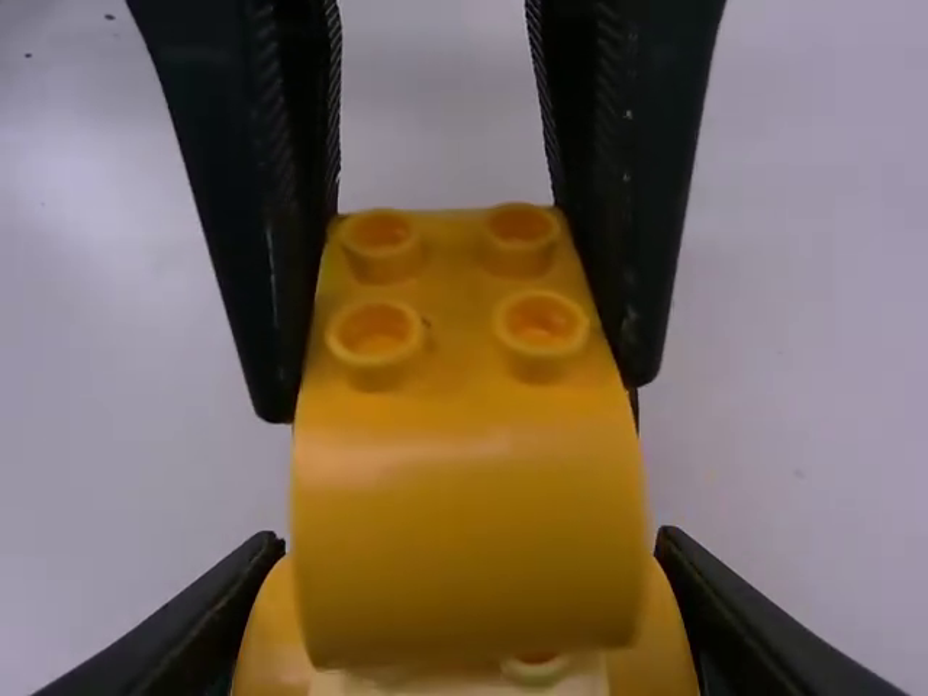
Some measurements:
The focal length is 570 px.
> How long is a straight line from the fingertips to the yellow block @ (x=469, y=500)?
about 4.6 centimeters
